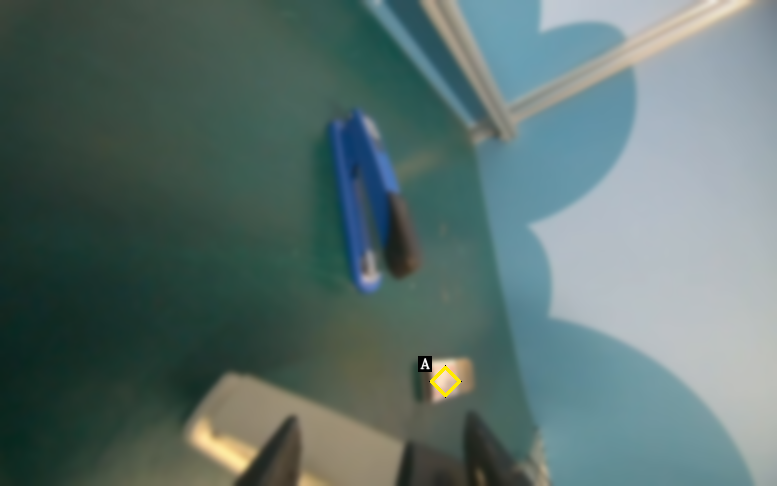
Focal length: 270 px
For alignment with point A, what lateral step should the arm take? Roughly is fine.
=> 8 cm right
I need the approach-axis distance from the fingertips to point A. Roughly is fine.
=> approx. 16 cm
